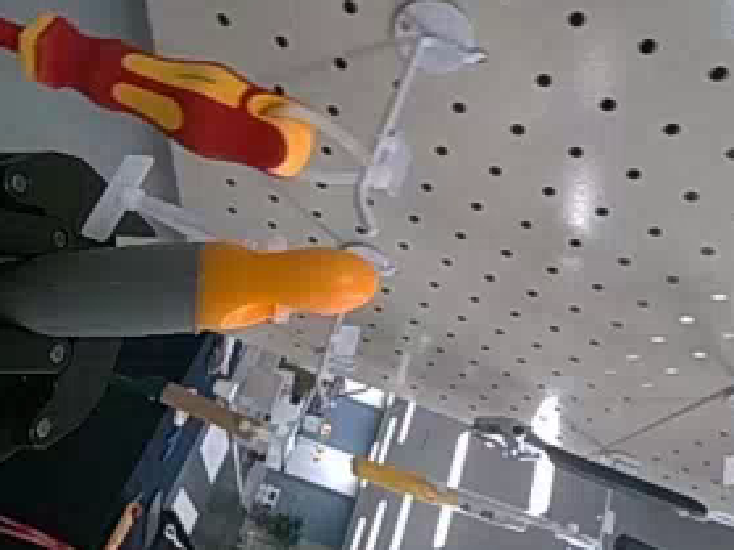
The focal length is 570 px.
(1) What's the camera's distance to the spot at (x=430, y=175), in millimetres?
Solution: Approx. 302 mm.
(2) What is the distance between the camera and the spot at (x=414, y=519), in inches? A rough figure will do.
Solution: Approx. 151 in.
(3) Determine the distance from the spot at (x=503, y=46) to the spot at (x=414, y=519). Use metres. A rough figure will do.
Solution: Approx. 4.03 m.
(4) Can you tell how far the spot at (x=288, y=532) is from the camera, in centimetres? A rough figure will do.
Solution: Approx. 482 cm.
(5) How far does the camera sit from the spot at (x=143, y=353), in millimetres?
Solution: Approx. 1727 mm.
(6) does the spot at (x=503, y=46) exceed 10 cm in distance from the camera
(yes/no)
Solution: Yes.
